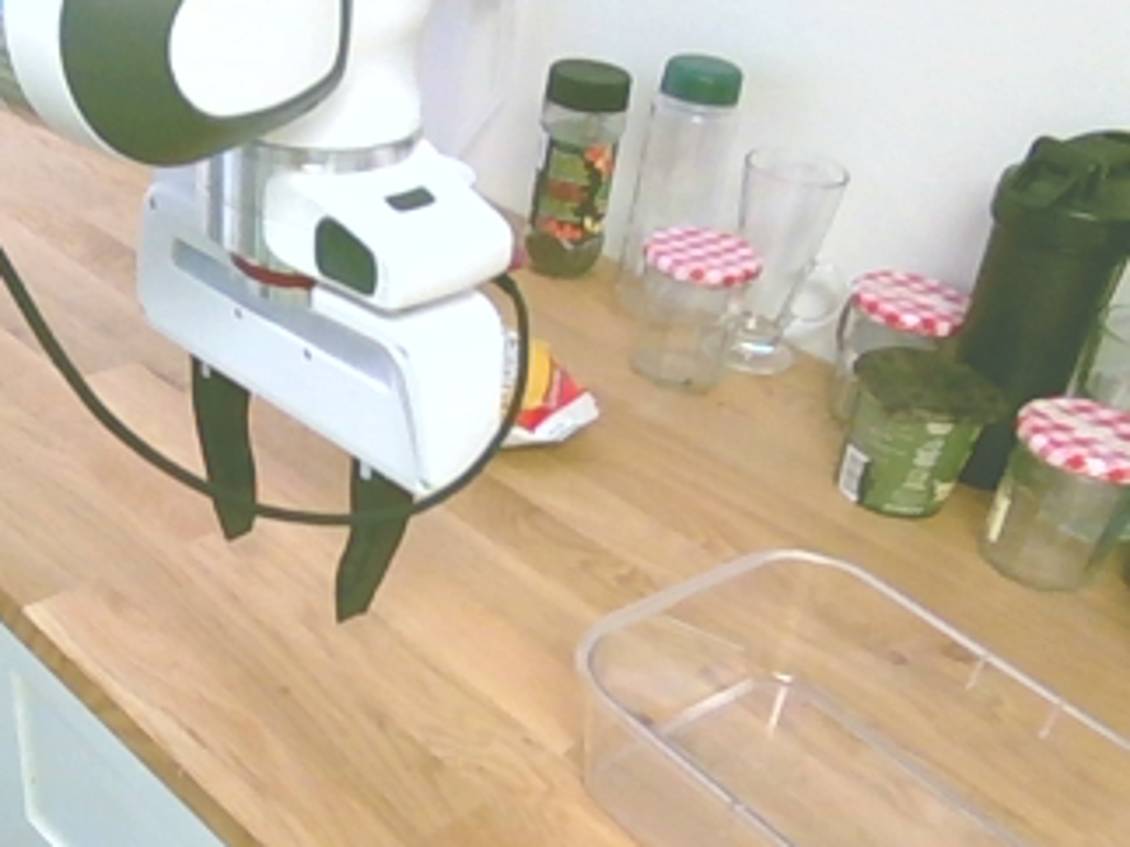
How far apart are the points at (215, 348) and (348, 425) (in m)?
0.09
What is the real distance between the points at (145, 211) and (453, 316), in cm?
17.7
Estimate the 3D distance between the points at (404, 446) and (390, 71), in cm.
13.8
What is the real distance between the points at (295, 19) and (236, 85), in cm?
2.9
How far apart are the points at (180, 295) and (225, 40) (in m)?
0.21
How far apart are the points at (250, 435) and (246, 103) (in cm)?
24.0
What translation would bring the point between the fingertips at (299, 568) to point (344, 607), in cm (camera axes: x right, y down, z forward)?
2.4, 1.9, -3.6
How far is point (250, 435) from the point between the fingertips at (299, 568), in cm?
6.8
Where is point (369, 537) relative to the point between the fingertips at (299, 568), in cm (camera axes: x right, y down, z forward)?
3.6, -1.1, -6.7
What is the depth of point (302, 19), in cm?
42.8
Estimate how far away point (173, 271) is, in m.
0.61
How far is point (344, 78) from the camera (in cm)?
45.5
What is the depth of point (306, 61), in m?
0.44
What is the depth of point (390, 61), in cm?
49.3
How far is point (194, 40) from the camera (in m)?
0.40
